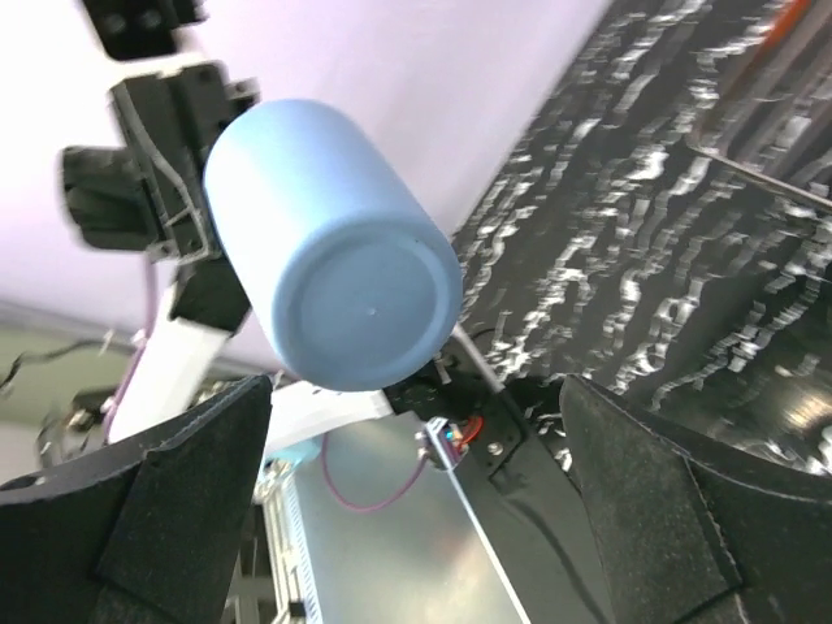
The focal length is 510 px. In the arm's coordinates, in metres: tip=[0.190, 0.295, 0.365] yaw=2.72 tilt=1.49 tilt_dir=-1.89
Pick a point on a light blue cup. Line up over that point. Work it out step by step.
Light blue cup: pixel (351, 276)
Going straight down, the gripper lands at: (824, 523)
Error right in the picture ≈ 0.005 m (measured parallel to the ground, though from here the point appears left of the landing spot)
Error up in the picture ≈ 0.023 m
Picture right, in the arm's axes = (cos(yaw), sin(yaw)) = (cos(2.72), sin(2.72)) = (-0.912, 0.409)
Picture up, in the arm's axes = (-sin(yaw), cos(yaw)) = (-0.409, -0.912)
Move = error right × picture right + error up × picture up = 0.005 × (-0.912, 0.409) + 0.023 × (-0.409, -0.912) = (-0.014, -0.019) m
Goal = tip + move = (0.190, 0.295) + (-0.014, -0.019) = (0.176, 0.276) m
Distance to move = √((-0.014)² + (-0.019)²) = 0.024 m
Lined up before the move (within 0.02 m)? 0.024 ≥ 0.02, so no
